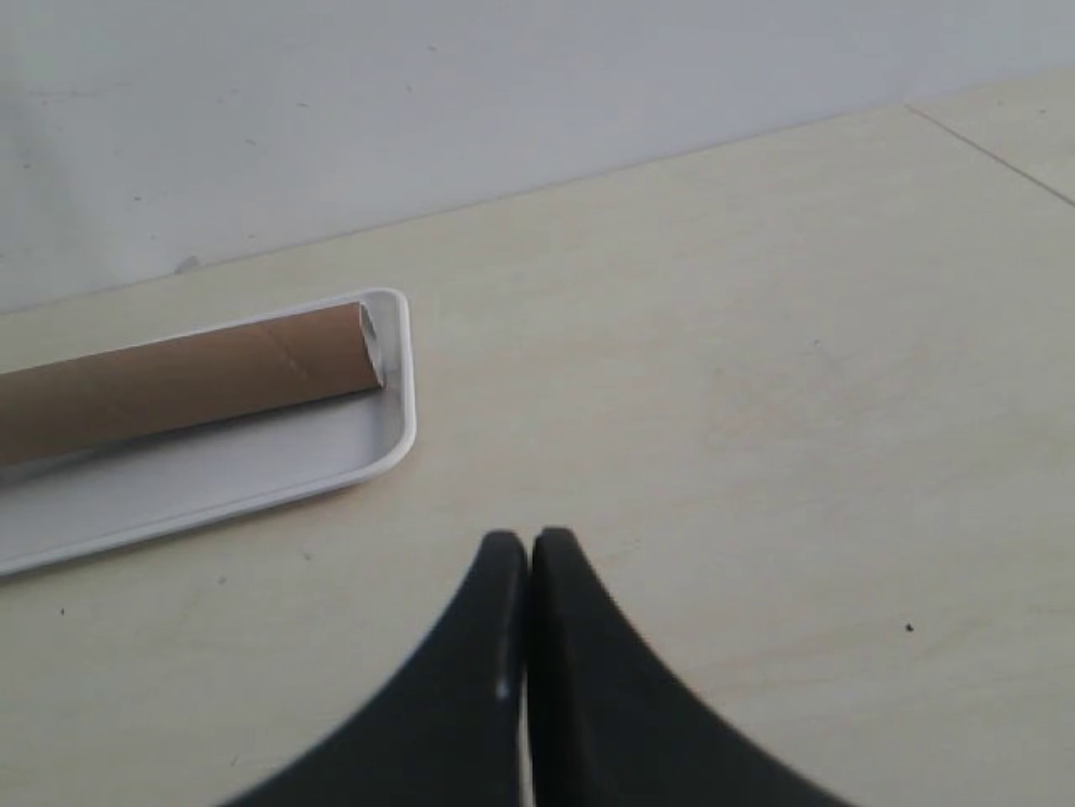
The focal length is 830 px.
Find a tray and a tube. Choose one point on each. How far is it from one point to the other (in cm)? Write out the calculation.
Tray: pixel (388, 441), depth ≈ 44.3 cm
Tube: pixel (185, 379), depth ≈ 44.7 cm
Offset in the image plane ≈ 11.4 cm
Depth offset = 44.7 − 44.3 = 0.4 cm
Straight-line distance = √(offset in the image plane² + depth offset²) = √(11.4² + 0.4²) = 11.4 cm
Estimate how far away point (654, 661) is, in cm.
8.4
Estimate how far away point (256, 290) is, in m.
0.643
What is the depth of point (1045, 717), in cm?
27.0
